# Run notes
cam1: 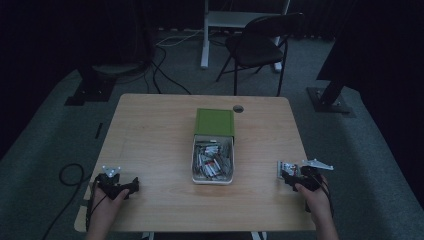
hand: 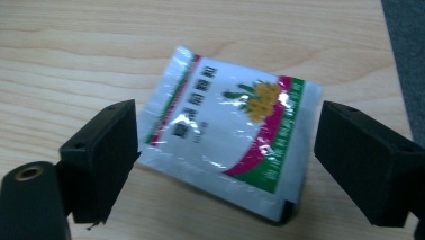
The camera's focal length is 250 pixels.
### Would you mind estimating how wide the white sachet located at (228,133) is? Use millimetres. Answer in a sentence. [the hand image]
The width of the white sachet located at (228,133) is 86 millimeters.

